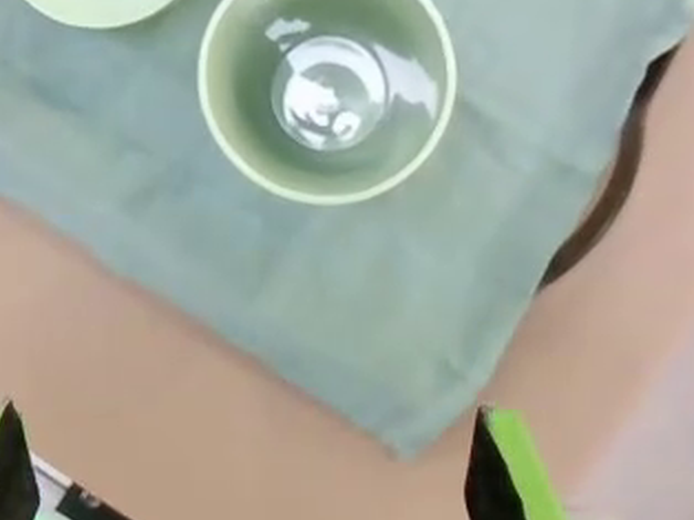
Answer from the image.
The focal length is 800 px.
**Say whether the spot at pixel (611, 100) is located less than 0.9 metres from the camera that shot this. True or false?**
True

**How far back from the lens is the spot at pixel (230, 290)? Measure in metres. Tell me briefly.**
0.430 metres.

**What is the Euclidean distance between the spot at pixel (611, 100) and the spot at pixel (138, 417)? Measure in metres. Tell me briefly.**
Approximately 0.321 metres.

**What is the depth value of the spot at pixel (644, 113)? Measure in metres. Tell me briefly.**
About 0.423 metres.

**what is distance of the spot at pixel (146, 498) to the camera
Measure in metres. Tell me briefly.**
Approximately 0.462 metres.

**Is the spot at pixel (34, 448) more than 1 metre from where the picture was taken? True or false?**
False

